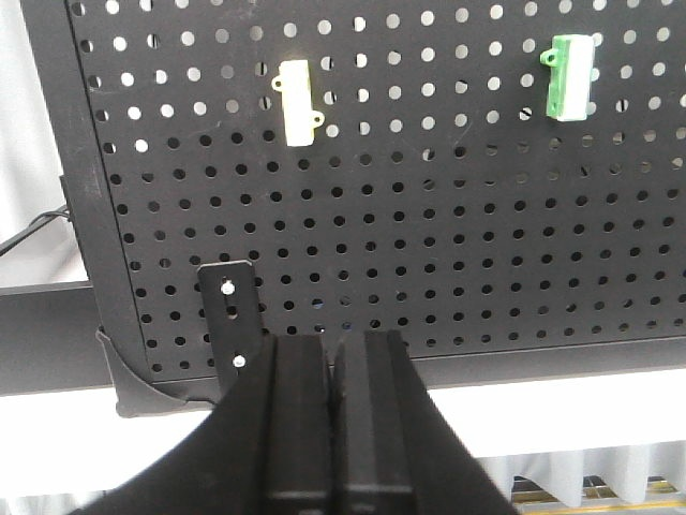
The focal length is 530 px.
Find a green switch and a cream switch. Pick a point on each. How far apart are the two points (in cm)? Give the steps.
Green switch: pixel (568, 78), depth ≈ 24.2 cm
Cream switch: pixel (297, 101), depth ≈ 24.2 cm
Offset across the image ≈ 12.3 cm
Depth offset = 24.2 − 24.2 = 0.0 cm
Straight-line distance = √(offset across the image² + depth offset²) = √(12.3² + 0.0²) = 12.3 cm
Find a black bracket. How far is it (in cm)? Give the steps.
Position in the image: (230, 322)
Edges: (209, 330), (262, 320)
Size in pixels = √((262 − 209)² + (330 − 320)²) = 54 px
Actual size ≈ 3.0 cm
Distance from the camera = focal length × actual size ÷ size in pixels = 530 × 3.0 ÷ 54 = 29.4 cm
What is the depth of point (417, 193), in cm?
27.6
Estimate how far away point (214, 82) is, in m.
0.254
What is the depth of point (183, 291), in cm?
29.3
